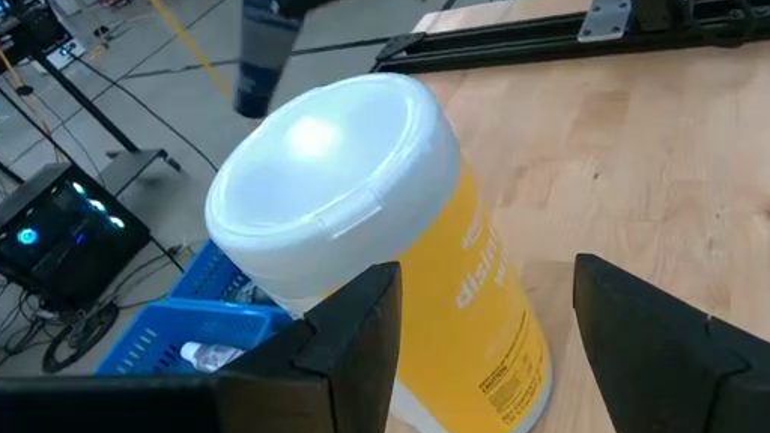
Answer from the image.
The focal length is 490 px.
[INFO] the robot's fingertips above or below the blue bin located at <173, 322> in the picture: Above
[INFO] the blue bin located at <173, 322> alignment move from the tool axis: Left: 0.242m and down: 0.198m
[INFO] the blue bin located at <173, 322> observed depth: 0.419m
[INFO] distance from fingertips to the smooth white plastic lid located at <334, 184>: 0.082m
